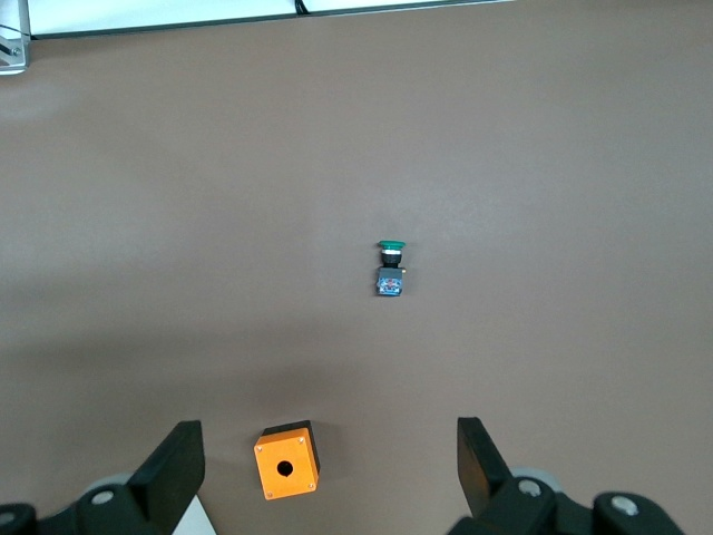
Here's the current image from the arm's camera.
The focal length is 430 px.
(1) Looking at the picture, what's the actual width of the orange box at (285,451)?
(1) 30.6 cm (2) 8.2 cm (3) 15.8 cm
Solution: (2)
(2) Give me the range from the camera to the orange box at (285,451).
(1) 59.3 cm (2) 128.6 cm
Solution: (1)
